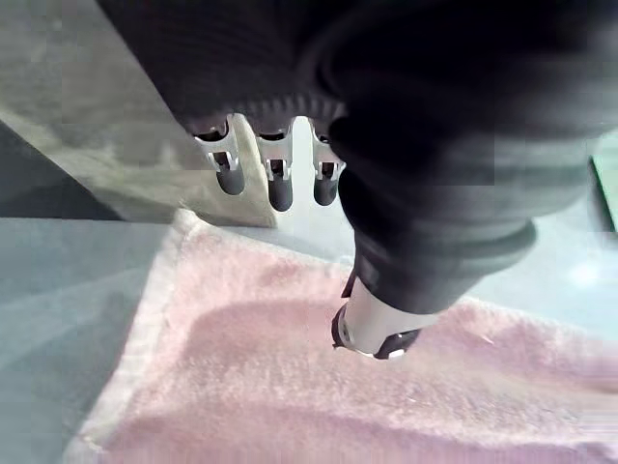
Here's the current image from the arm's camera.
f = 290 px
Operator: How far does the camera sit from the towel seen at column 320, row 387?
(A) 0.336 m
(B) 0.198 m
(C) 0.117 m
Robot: (B)
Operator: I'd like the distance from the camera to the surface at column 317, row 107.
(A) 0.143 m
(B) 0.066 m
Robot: (B)
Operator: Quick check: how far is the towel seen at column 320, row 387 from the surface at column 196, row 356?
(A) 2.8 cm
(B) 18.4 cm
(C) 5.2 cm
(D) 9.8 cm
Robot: (D)
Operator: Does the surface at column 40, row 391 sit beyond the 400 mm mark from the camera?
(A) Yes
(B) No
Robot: (B)
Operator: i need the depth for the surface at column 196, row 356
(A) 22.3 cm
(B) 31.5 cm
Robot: (A)
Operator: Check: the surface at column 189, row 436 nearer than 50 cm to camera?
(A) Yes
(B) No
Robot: (A)
